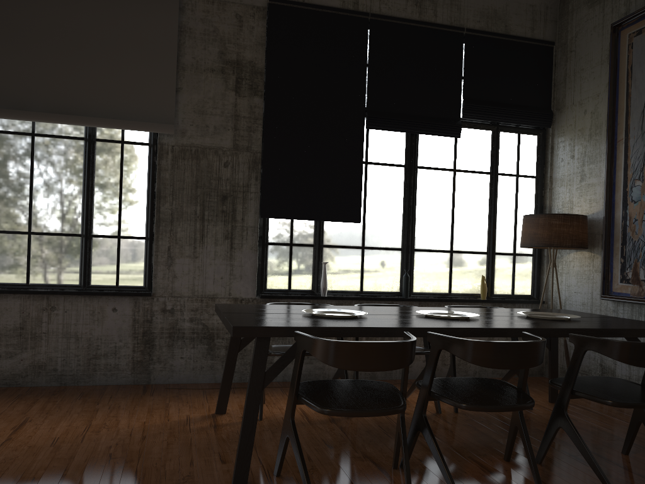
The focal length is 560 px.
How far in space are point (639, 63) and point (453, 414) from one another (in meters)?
4.20

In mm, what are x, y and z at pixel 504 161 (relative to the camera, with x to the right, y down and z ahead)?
(2383, -1293, 7297)

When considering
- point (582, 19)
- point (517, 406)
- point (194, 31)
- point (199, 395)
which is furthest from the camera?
point (582, 19)

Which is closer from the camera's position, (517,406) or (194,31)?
(517,406)

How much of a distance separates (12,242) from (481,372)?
18.6 ft

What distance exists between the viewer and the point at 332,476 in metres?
3.72

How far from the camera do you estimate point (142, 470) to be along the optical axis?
3700 millimetres

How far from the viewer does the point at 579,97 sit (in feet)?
22.7

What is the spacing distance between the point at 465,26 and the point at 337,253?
329 cm

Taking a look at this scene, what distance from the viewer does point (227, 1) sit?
626 centimetres

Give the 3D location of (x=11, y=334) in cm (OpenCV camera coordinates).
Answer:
(-321, 77, 575)

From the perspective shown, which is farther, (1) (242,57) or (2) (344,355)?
(1) (242,57)

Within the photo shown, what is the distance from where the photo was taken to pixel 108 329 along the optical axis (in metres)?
5.99

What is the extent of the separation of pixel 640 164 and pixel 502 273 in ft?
6.91

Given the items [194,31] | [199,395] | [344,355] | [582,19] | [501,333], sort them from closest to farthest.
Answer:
[344,355] → [501,333] → [199,395] → [194,31] → [582,19]

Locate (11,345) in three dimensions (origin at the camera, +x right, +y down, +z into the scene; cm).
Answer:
(-320, 88, 576)

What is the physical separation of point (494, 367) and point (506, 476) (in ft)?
3.18

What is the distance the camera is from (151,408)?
5.18 meters

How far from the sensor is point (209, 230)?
6.25m

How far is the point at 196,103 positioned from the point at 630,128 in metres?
4.74

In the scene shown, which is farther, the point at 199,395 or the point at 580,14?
the point at 580,14

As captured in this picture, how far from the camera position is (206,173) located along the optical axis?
20.5ft

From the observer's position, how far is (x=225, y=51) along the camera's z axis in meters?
6.27
